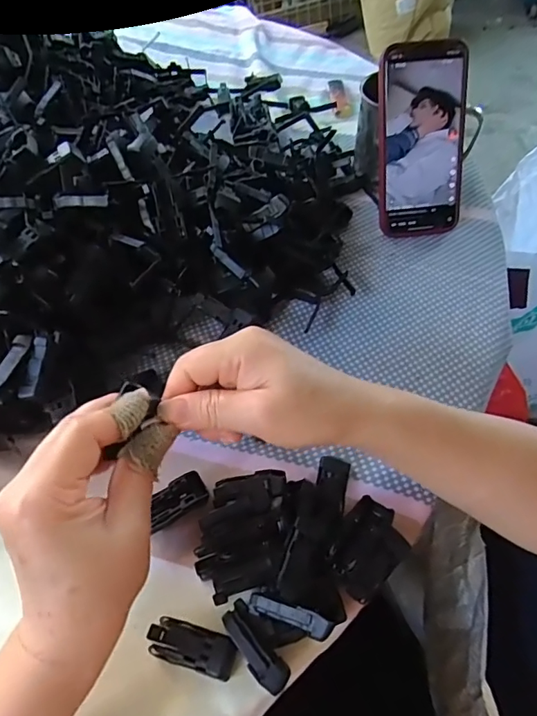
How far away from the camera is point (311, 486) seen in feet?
1.016

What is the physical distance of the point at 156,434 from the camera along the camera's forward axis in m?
0.244

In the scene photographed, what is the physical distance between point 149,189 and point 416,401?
24.6cm

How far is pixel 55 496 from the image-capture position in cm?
20.6

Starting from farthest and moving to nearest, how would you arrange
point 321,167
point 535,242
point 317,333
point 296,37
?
point 535,242, point 296,37, point 321,167, point 317,333

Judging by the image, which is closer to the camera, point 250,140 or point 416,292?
point 416,292

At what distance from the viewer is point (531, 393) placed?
45.72 inches

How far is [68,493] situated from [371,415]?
5.95 inches

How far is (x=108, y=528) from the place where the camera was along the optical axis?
21.8cm

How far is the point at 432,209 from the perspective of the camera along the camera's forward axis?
1.570ft

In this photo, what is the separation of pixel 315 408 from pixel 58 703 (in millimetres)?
169

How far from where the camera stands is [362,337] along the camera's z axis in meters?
0.407

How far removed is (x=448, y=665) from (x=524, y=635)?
8.5cm

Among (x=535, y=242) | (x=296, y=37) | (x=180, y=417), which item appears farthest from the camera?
(x=535, y=242)

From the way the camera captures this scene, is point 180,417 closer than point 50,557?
No

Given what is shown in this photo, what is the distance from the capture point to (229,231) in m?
0.394

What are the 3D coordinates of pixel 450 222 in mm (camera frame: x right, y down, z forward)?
(178, -132, 483)

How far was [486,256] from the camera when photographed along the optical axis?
46.3 cm

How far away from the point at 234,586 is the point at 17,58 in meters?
0.495

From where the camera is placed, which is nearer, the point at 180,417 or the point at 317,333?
the point at 180,417

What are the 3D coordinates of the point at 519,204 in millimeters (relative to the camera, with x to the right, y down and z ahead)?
(456, -279, 899)

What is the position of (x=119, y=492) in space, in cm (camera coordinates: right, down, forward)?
(-6.9, 6.3, 23.0)

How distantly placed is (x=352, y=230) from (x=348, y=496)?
0.272m
